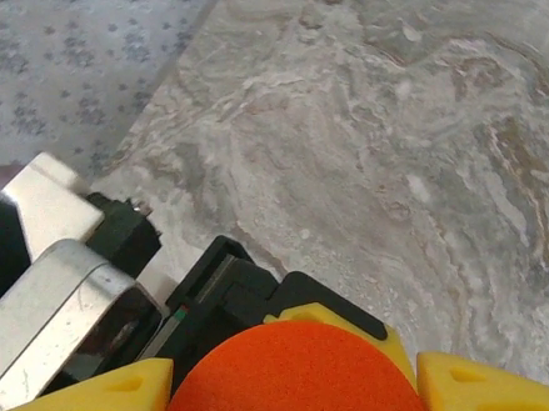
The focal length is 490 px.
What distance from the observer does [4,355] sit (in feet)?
0.349

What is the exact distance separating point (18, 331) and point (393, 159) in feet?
1.268

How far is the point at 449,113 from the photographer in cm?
43.9

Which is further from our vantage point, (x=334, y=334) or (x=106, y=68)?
(x=106, y=68)

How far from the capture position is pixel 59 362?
0.345 ft

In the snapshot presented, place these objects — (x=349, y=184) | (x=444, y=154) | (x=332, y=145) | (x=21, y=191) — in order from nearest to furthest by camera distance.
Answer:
(x=21, y=191) < (x=444, y=154) < (x=349, y=184) < (x=332, y=145)

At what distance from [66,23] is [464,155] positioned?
0.543m

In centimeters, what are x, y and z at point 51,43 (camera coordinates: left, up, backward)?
(29.7, 21.7, -65.1)

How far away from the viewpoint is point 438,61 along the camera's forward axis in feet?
1.534

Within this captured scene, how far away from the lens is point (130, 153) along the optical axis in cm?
67.7

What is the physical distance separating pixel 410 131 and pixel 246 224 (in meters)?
0.190

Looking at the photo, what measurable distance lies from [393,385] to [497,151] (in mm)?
367

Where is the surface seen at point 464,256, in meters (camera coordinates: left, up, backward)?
(-0.150, -0.040, -0.380)

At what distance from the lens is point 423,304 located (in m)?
0.383

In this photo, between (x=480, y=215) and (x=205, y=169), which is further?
(x=205, y=169)

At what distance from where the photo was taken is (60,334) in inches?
4.23

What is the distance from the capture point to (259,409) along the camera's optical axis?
8.0cm

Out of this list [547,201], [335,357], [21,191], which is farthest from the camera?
[547,201]

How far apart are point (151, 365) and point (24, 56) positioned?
26.21 inches

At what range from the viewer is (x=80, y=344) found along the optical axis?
0.352 feet

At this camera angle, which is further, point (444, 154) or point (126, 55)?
point (126, 55)

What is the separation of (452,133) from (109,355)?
0.377 metres

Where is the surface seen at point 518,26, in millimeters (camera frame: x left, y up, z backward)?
(-224, 164, -436)
